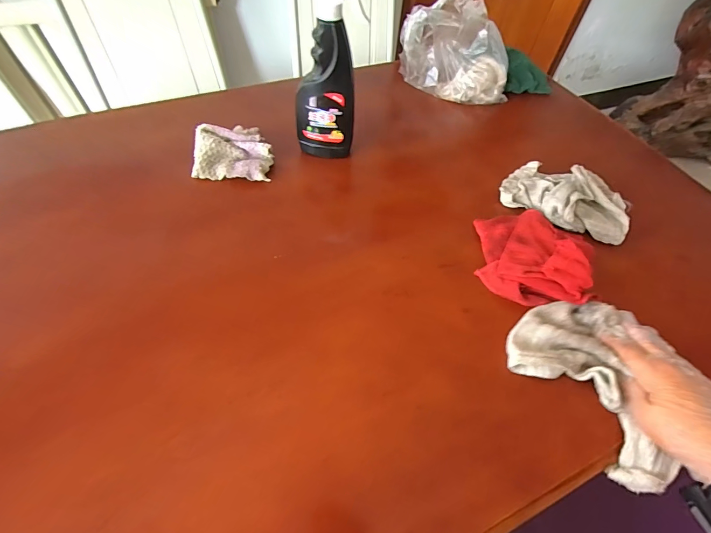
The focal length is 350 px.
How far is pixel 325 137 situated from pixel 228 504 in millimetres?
488

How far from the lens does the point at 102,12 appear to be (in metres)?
0.915

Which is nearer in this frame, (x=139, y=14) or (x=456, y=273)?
(x=456, y=273)

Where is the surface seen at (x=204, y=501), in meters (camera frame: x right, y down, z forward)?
(-0.136, 0.211, 0.317)

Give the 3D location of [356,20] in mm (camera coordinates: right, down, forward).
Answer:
(2, -756, 1085)

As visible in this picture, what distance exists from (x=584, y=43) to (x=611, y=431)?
1.953 m

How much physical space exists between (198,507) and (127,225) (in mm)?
560

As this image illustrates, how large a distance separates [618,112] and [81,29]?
2.205 metres

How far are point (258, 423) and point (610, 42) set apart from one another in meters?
2.251

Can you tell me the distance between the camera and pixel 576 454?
34.6cm

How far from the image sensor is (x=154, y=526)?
0.990 feet

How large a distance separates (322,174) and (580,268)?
414 mm

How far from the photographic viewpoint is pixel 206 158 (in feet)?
1.788

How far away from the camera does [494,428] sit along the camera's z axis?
359mm

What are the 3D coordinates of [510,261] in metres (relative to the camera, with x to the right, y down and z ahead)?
(0.196, -0.006, 0.446)

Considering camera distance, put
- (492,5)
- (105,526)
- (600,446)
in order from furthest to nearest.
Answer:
1. (492,5)
2. (600,446)
3. (105,526)

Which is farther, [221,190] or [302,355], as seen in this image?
[221,190]

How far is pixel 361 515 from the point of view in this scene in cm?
31.5

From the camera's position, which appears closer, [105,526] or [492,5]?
[105,526]

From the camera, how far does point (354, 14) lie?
1064 mm

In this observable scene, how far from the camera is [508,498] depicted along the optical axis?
32.3 centimetres

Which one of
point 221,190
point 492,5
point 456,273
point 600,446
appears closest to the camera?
point 600,446

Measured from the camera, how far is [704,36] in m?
1.484
